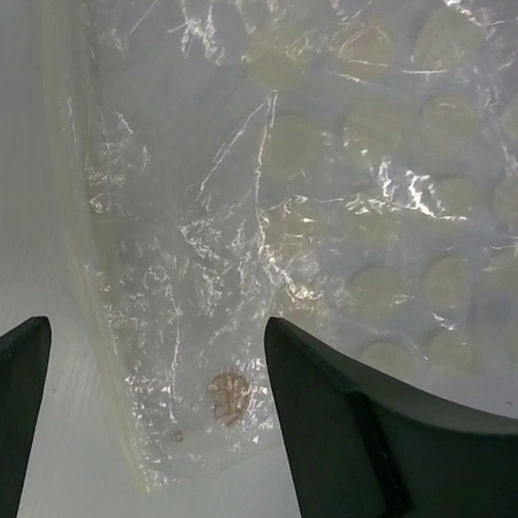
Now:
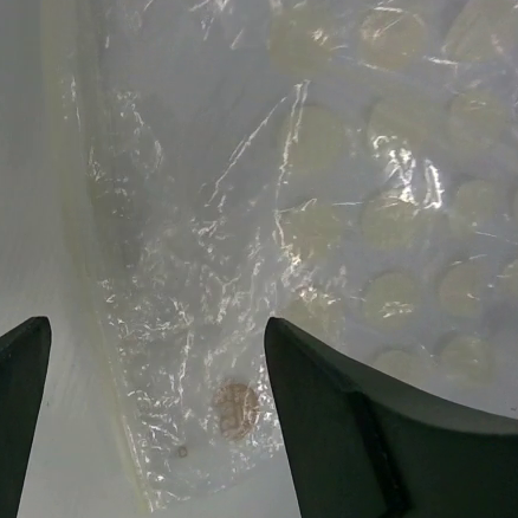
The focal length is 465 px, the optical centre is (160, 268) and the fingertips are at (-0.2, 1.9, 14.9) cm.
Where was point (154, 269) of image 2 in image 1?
[147, 265]
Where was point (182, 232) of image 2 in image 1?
[171, 230]
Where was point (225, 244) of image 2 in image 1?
[212, 241]
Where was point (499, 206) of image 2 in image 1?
[478, 203]
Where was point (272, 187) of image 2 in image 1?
[253, 187]
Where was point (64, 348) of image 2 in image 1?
[68, 338]
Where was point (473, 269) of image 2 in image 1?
[456, 263]
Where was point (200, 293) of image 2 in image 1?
[191, 287]
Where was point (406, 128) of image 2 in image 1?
[380, 132]
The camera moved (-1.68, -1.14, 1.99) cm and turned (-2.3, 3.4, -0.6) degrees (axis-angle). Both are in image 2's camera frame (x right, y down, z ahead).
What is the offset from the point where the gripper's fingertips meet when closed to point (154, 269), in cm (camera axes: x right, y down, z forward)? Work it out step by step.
Match in image 1: (147, 265)
Lens distortion: small
With the camera's turn undone = (147, 265) rotated by (2.3, -3.4, 0.6) degrees = (119, 246)
Disparity in x = 119 - 154 = -35 px
Pixels from centre = 119 - 160 = -41 px
Depth = (focal length × move right - pixels from centre × move ahead) / disparity = (465 × (-1.68) - (-41) × 1.99) / (-35) = (-781.2 - (-81.59)) / (-35) = -699.61 / (-35) = 20.0 cm
Right of the camera = (x - centre x) × depth / focal length = (154 - 160) × 20.0 / 465 = -0.3 cm
Down from the camera = (y - centre y) × depth / focal length = (269 - 268) × 20.0 / 465 = 0.0 cm
From the fingertips = (right, down, depth) - fingertips = (-0.3, 0.0, 20.0) - (-0.2, 1.9, 14.9) = (-0.1, -1.9, 5.1) cm
Between the fingers? no
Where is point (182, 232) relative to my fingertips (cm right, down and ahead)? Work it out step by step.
Match in image 1: (171, 230)
Lens distortion: small
With the camera's turn undone = (171, 230) rotated by (2.3, -3.4, 0.6) degrees = (144, 211)
Disparity in x = 144 - 182 = -38 px
Pixels from centre = 144 - 160 = -16 px
Depth = (focal length × move right - pixels from centre × move ahead) / disparity = (465 × (-1.68) - (-16) × 1.99) / (-38) = (-781.2 - (-31.84)) / (-38) = -749.36 / (-38) = 19.7 cm
Right of the camera = (x - centre x) × depth / focal length = (182 - 160) × 19.7 / 465 = 0.9 cm
Down from the camera = (y - centre y) × depth / focal length = (232 - 268) × 19.7 / 465 = -1.5 cm
From the fingertips = (right, down, depth) - fingertips = (0.9, -1.5, 19.7) - (-0.2, 1.9, 14.9) = (1.1, -3.4, 4.8) cm
Between the fingers? no
